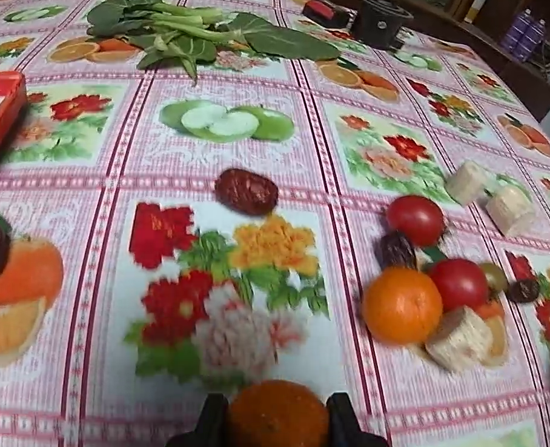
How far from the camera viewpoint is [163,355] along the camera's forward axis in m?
0.131

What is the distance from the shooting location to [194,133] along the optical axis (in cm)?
22.0

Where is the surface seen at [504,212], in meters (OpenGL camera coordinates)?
(0.166, 0.016, -0.236)

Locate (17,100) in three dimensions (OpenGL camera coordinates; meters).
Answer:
(-0.155, 0.086, -0.182)

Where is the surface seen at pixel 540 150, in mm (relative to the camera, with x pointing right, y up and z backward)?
(327, 112, -376)

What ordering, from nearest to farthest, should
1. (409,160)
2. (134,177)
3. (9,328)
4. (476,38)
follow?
(9,328)
(134,177)
(409,160)
(476,38)

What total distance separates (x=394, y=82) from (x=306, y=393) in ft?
1.166

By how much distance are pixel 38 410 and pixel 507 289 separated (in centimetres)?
26.2

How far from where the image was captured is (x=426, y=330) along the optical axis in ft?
0.471

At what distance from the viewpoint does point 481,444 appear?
0.446 feet

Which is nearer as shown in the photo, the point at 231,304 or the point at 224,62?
the point at 231,304

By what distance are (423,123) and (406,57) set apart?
18.9cm

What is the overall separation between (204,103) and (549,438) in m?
0.304

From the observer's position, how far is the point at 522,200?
9.07 inches

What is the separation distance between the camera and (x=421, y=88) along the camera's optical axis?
1.268 feet

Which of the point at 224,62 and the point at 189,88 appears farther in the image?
the point at 224,62

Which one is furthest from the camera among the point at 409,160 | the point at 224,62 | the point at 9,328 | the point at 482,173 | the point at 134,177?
the point at 224,62

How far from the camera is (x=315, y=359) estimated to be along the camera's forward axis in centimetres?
14.5

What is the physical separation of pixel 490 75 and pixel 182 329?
0.604 meters

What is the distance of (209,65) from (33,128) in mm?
147

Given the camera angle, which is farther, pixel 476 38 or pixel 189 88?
pixel 476 38

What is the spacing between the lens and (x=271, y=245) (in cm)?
17.8

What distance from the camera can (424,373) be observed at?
0.154 meters
